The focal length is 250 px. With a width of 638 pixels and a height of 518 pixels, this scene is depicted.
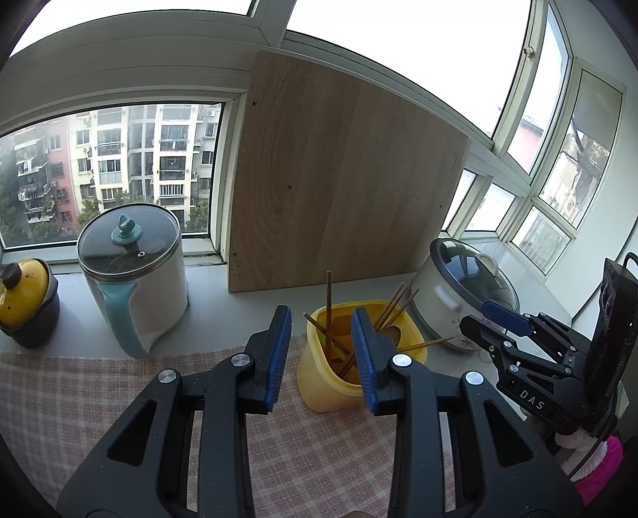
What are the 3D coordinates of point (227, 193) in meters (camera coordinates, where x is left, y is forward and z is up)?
(0.160, 0.396, 0.100)

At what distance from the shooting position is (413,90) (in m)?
0.454

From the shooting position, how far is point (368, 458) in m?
0.255

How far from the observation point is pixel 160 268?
0.259m

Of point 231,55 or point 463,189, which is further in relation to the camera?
point 463,189

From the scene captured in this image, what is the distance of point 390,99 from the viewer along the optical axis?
14.40 inches

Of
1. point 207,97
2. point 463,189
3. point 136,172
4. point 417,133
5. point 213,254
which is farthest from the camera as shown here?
point 463,189

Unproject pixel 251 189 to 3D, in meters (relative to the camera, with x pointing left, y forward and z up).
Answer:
(0.104, 0.355, 0.095)

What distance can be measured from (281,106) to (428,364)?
0.529 m

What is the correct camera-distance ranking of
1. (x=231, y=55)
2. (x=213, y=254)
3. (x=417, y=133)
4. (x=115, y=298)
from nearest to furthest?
1. (x=115, y=298)
2. (x=231, y=55)
3. (x=417, y=133)
4. (x=213, y=254)

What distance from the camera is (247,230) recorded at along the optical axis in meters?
0.389

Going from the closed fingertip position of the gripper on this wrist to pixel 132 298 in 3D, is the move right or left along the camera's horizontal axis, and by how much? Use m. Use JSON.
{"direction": "left", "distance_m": 0.219}

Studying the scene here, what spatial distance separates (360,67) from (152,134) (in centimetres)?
40.6

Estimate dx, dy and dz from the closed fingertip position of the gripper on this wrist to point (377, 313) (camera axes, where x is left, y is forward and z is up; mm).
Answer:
(-81, 204, -52)

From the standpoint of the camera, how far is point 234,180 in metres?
0.337

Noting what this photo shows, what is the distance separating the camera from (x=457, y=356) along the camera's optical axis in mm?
461

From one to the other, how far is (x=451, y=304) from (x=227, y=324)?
0.403m

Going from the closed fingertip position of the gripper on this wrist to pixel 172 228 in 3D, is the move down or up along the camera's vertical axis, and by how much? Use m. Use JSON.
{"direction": "up", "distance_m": 0.067}

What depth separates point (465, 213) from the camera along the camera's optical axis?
0.874 metres

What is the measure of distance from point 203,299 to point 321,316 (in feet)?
0.805

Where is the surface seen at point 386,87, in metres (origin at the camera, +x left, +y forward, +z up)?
(-0.122, 0.365, 0.301)

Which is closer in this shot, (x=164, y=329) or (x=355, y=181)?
(x=164, y=329)

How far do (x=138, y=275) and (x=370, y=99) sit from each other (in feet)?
1.413

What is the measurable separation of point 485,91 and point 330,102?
2.206ft

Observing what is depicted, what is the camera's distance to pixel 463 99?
1.811 ft

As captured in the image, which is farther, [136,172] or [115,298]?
[136,172]

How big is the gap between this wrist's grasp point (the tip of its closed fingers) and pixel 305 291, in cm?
37.5
